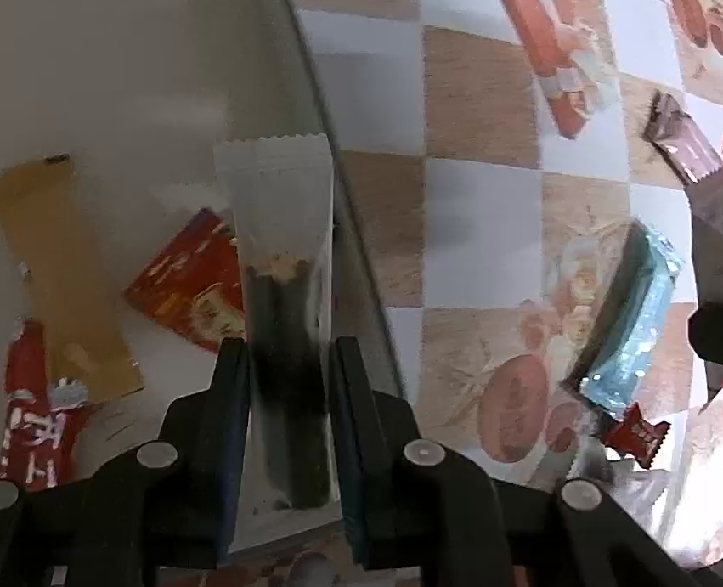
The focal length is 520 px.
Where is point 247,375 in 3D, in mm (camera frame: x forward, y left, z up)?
(112, 24, -18)

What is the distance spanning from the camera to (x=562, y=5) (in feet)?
0.826

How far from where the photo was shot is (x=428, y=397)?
23.1 centimetres

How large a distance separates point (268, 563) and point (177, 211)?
160 mm

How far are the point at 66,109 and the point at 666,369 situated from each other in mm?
339

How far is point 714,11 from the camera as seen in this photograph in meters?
0.295

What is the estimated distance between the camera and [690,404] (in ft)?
0.922

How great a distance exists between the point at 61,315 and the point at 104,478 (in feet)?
0.390

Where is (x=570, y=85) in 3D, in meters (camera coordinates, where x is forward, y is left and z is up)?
(0.252, -0.117, 0.107)

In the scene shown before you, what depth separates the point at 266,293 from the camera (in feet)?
0.370

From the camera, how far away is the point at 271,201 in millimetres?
110

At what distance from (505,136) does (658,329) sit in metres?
0.135

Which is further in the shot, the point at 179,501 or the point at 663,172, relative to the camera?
the point at 663,172

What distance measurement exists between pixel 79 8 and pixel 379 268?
0.176m

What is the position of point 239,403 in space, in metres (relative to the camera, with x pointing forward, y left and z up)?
(0.097, 0.023, -0.022)

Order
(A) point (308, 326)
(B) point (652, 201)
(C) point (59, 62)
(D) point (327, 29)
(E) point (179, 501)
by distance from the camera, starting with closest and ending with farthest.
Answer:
(E) point (179, 501)
(A) point (308, 326)
(C) point (59, 62)
(D) point (327, 29)
(B) point (652, 201)

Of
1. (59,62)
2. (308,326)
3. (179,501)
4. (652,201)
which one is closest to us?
(179,501)

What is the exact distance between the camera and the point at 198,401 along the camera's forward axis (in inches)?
3.89

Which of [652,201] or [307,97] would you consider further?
[652,201]

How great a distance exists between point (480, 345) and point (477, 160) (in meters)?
0.085

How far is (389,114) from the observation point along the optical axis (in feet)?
0.734

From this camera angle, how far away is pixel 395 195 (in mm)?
225

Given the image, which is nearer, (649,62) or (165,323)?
(165,323)
